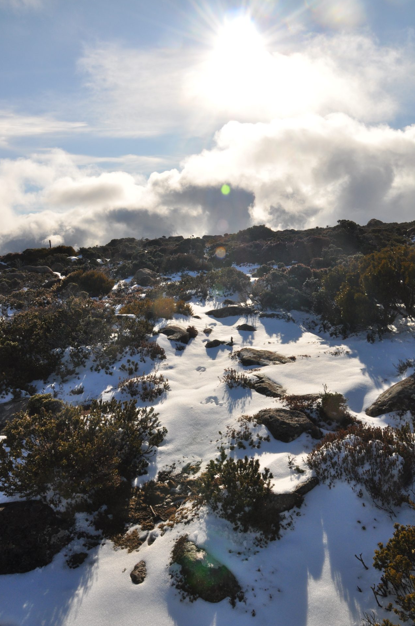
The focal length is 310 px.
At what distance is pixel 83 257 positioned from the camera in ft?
112

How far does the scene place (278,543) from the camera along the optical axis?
4.32 meters

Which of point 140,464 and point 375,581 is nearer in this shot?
point 375,581

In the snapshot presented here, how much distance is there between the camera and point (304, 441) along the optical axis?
616cm

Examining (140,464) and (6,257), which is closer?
(140,464)

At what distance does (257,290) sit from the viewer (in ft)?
55.3

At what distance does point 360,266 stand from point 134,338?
9986mm

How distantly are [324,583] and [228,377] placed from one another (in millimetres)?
5234

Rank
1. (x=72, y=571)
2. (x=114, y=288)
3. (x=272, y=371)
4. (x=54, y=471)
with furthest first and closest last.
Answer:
1. (x=114, y=288)
2. (x=272, y=371)
3. (x=54, y=471)
4. (x=72, y=571)

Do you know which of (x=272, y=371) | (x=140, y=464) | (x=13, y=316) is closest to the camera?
(x=140, y=464)

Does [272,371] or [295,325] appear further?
[295,325]

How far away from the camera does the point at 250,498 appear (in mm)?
4641

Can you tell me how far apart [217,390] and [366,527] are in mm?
4755

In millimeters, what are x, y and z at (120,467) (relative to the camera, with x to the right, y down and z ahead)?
(-1657, 2954, 5871)

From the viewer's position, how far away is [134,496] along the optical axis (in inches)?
213

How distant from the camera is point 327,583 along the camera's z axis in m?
3.74

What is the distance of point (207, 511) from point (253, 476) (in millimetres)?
940

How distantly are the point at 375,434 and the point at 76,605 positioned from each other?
17.0ft

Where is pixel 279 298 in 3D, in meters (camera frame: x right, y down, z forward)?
(3.74, -0.73, 15.82)

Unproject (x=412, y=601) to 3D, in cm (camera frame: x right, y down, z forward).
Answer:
(198, 279, 296)

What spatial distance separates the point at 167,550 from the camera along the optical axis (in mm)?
4368

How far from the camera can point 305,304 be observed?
15.7 m

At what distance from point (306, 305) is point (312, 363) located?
641cm
